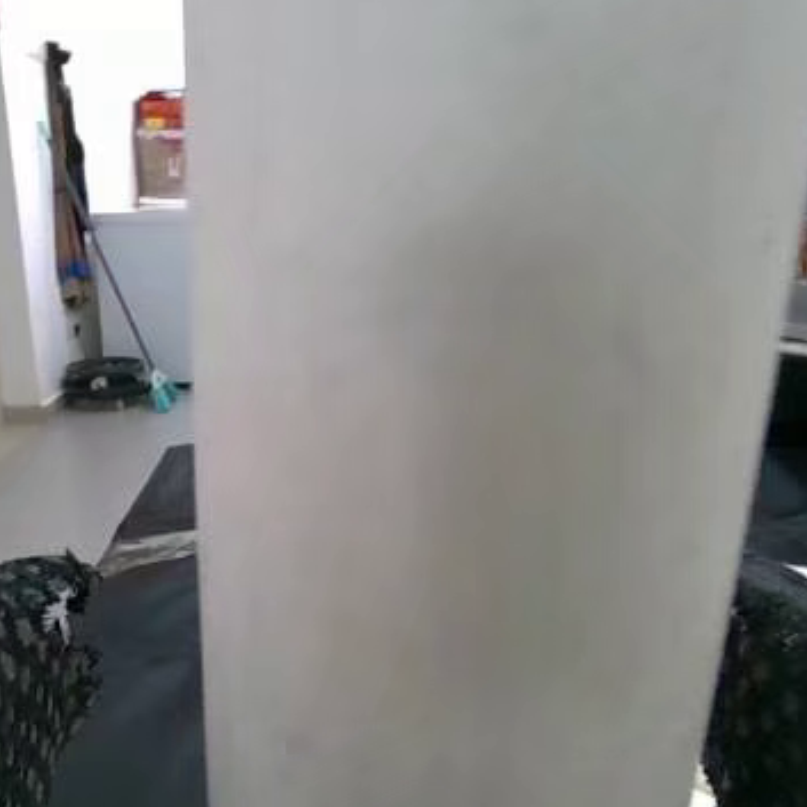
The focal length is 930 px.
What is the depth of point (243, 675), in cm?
6.9
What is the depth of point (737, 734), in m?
0.081
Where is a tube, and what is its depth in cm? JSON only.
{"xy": [469, 542], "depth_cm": 5.8}
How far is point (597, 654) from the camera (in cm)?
6.1
